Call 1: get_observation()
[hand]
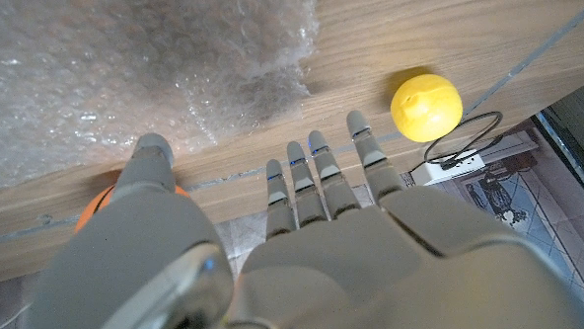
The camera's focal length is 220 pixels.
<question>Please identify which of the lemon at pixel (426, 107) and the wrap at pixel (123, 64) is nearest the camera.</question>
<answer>The wrap.</answer>
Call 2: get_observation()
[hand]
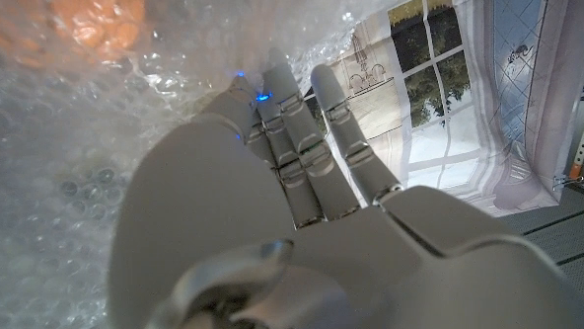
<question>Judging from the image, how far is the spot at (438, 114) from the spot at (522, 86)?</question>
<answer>About 26.8 cm.</answer>
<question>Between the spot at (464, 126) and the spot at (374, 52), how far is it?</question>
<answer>About 28.3 cm.</answer>
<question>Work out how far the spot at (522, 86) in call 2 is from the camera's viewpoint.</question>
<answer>About 58.2 cm.</answer>
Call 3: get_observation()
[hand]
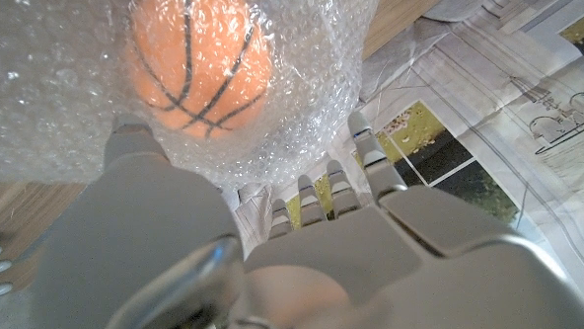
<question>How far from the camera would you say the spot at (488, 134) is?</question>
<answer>About 34.3 cm.</answer>
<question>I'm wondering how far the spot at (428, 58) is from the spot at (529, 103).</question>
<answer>About 15.8 cm.</answer>
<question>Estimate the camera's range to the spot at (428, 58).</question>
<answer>About 41.3 cm.</answer>
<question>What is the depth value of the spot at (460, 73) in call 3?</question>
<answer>About 38.1 cm.</answer>
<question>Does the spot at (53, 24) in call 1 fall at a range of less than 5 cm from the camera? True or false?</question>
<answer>False.</answer>
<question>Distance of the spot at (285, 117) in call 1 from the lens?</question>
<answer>About 22.9 cm.</answer>
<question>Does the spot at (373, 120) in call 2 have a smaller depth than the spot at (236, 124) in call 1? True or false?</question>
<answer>False.</answer>
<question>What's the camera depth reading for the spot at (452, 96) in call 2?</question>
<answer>About 52.0 cm.</answer>
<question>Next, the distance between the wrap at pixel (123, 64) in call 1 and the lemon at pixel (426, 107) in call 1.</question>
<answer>About 23.7 cm.</answer>
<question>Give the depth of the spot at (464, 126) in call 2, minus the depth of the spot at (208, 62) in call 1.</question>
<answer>39.1 cm.</answer>
